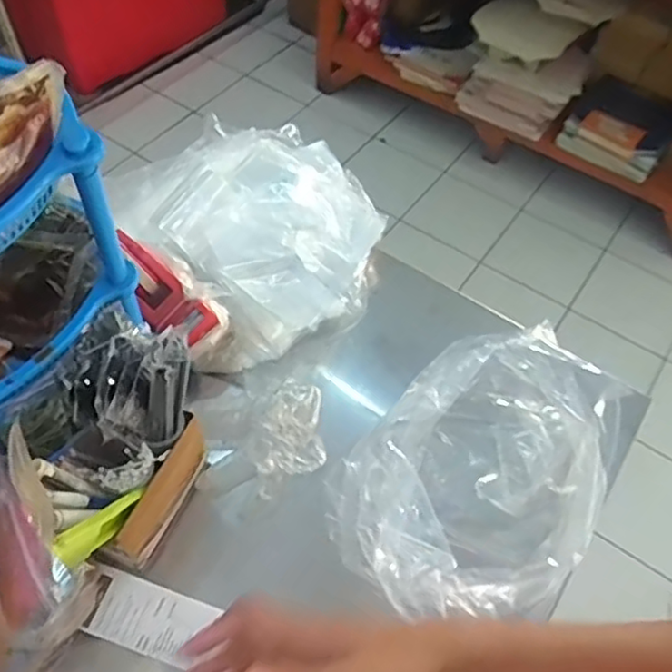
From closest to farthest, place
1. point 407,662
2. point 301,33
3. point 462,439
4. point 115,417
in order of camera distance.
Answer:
point 407,662 → point 115,417 → point 462,439 → point 301,33

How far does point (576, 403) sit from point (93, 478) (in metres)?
0.469

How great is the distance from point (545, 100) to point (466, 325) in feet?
4.165

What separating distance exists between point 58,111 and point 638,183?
5.761 ft

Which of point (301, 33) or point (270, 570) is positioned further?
point (301, 33)

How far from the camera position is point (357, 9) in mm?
2283

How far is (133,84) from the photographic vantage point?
251.0 cm

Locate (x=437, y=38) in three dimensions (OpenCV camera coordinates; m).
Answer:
(0.361, -1.059, 2.266)

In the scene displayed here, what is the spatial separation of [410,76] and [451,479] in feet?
6.449

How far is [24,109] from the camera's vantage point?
15.30 inches

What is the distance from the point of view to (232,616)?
0.398m

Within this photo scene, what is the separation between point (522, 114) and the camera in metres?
1.896

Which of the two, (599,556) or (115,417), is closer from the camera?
(115,417)

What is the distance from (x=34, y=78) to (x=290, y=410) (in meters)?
0.383

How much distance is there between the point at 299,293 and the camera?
751 mm

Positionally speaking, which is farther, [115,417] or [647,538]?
[647,538]

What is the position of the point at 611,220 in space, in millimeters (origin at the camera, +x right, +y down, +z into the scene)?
(819, -344, 1891)

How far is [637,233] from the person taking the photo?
6.079 feet

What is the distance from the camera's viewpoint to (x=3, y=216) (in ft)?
1.348

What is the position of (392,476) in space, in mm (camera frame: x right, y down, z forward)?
(55, 136, 616)

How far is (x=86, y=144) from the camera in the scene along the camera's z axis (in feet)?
1.415

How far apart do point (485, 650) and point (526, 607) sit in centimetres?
18.7

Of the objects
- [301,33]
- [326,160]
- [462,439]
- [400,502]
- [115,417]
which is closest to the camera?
[115,417]
